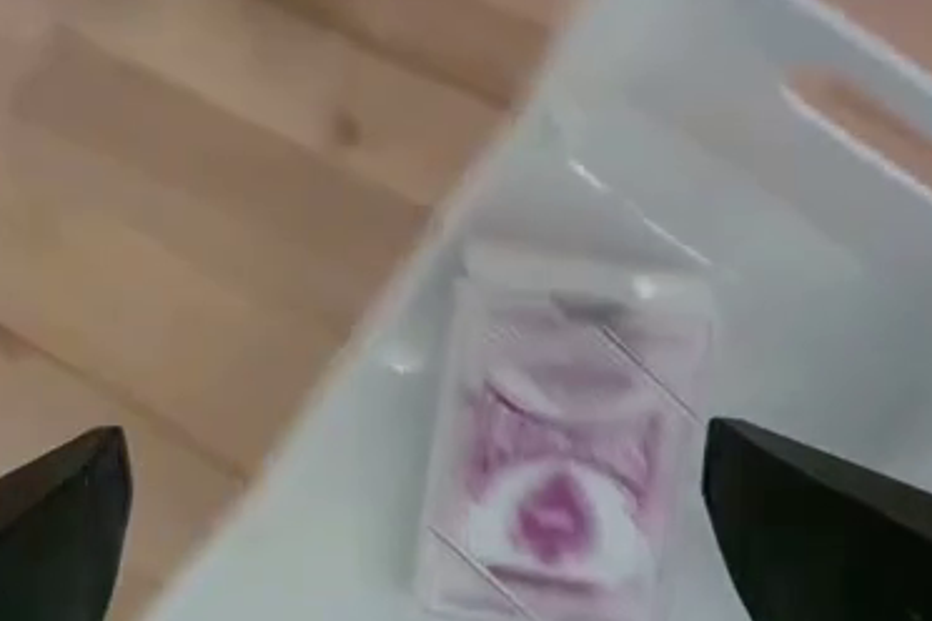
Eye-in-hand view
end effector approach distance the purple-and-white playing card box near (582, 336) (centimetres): 9.6
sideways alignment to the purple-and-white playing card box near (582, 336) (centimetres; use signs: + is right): 4.5
